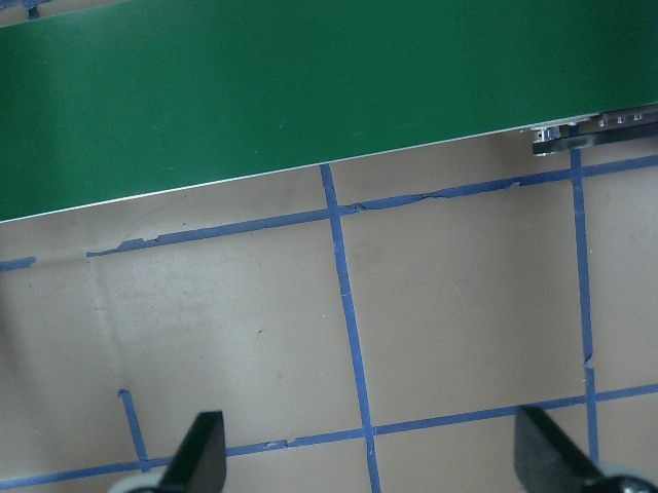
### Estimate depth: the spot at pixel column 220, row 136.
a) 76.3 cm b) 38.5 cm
b

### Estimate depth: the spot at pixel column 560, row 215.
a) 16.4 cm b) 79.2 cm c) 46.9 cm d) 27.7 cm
c

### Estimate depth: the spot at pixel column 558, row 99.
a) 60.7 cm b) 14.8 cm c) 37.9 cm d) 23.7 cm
c

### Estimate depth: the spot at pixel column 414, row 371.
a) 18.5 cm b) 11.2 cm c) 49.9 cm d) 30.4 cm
c

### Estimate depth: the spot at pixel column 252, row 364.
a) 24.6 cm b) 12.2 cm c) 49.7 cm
c

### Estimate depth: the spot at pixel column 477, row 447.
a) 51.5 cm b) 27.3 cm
a

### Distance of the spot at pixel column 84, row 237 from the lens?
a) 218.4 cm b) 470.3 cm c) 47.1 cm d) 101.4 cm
c

